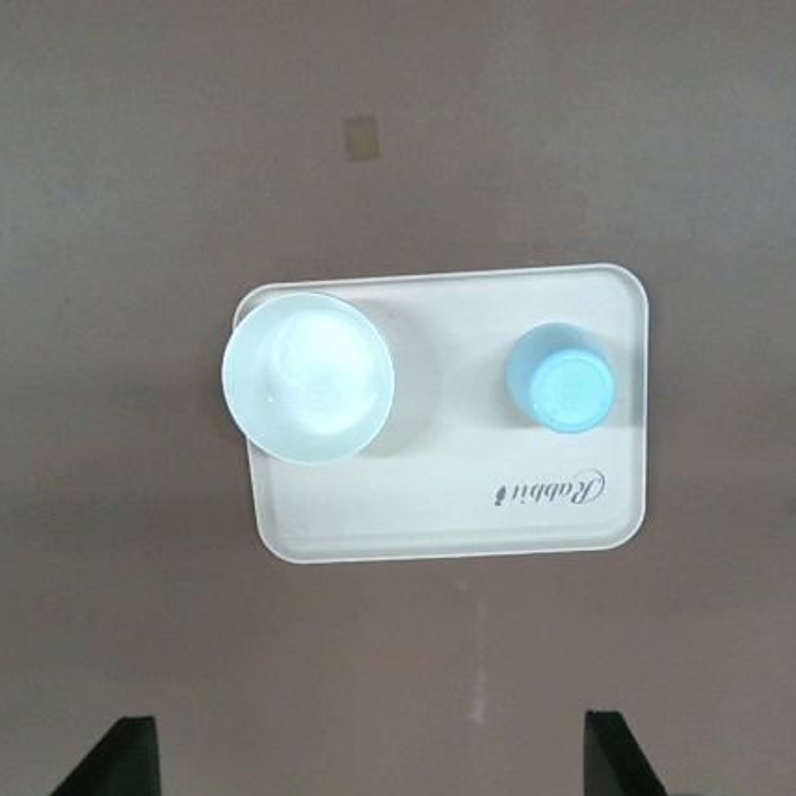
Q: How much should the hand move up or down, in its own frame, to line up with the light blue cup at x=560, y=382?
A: Up 0.082 m.
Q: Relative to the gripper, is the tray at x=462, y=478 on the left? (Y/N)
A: N.
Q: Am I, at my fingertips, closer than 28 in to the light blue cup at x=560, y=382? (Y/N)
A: Y.
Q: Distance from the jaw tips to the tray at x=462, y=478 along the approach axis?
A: 0.408 m.
